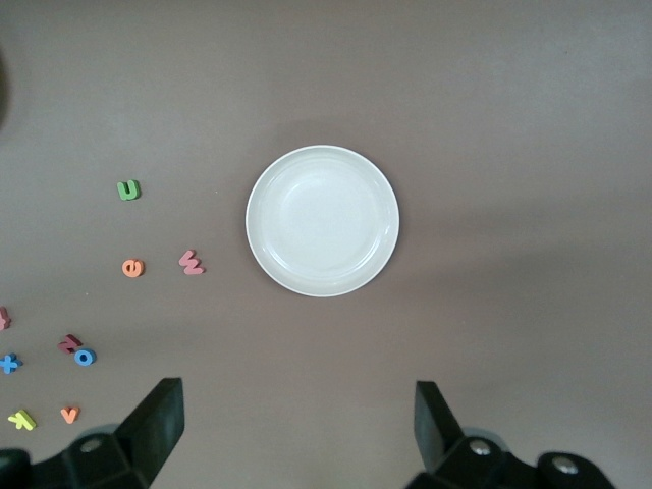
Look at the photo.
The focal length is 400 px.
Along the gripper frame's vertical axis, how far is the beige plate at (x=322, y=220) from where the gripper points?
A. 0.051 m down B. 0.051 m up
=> B. 0.051 m up
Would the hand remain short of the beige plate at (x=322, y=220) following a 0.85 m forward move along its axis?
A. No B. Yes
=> A. No
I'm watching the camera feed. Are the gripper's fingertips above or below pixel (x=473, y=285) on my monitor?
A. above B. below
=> B. below
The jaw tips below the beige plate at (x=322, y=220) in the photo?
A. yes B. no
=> A. yes
